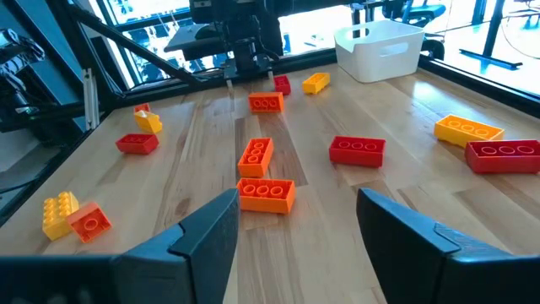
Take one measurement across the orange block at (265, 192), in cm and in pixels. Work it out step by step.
Actual size: about 3.7 cm
Opposite edges: (265, 211), (266, 179)
Size in pixels = sqrt((266 - 265)^2 + (211 - 179)^2) = 32 px
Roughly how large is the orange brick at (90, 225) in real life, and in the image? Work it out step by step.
Actual size: about 3.6 cm
Opposite edges: (80, 209), (97, 235)
Size in pixels = sqrt((97 - 80)^2 + (235 - 209)^2) = 31 px
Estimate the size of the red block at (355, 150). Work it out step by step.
Actual size: about 6.2 cm
Opposite edges: (330, 148), (383, 153)
Size in pixels = sqrt((383 - 330)^2 + (153 - 148)^2) = 53 px
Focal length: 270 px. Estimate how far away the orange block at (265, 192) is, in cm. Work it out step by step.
Depth = focal length * actual size / size in pixels = 270 * 3.7 / 32 = 31.2 cm
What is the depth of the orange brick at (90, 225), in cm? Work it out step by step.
Depth = focal length * actual size / size in pixels = 270 * 3.6 / 31 = 31.4 cm
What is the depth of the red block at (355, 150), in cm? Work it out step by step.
Depth = focal length * actual size / size in pixels = 270 * 6.2 / 53 = 31.6 cm
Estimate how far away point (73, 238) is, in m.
0.32
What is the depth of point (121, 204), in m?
0.36
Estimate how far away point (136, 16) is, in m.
3.43
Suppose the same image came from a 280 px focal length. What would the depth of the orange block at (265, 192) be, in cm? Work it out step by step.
Depth = focal length * actual size / size in pixels = 280 * 3.7 / 32 = 32.4 cm
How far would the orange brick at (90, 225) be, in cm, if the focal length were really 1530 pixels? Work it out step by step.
Depth = focal length * actual size / size in pixels = 1530 * 3.6 / 31 = 177.7 cm
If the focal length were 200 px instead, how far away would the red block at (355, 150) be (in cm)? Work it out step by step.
Depth = focal length * actual size / size in pixels = 200 * 6.2 / 53 = 23.4 cm
